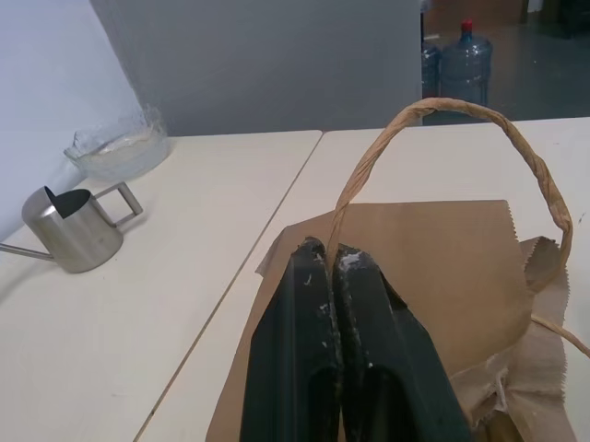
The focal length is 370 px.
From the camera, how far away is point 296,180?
1.518 feet

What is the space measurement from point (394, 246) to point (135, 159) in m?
0.558

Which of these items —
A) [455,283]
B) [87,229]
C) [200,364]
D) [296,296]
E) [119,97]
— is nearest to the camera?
[296,296]

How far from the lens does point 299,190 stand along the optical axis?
44.5 cm

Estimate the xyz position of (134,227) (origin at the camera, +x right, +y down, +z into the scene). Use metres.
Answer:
(-0.208, 0.008, 0.465)

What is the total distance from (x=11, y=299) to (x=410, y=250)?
18.36 inches

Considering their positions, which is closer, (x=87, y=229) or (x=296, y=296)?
(x=296, y=296)

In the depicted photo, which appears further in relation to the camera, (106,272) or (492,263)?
(106,272)

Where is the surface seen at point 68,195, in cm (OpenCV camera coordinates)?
(-26.5, -3.1, 41.7)

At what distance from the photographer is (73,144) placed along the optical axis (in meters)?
0.627

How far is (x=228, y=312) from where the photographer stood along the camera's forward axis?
1.032ft

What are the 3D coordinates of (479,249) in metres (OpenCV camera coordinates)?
(0.060, 0.009, 0.117)

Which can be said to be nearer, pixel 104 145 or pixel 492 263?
pixel 492 263

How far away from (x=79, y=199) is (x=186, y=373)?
25.4cm

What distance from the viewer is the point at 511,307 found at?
107mm

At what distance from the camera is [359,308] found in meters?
0.066

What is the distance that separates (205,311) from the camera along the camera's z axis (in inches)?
12.71

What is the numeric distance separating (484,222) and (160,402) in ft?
0.830

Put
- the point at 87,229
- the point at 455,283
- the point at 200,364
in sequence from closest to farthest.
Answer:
the point at 455,283, the point at 200,364, the point at 87,229

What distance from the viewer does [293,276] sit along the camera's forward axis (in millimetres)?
74

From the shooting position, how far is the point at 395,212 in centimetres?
13.8

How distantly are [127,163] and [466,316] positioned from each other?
587 millimetres

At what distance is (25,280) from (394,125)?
0.493 meters
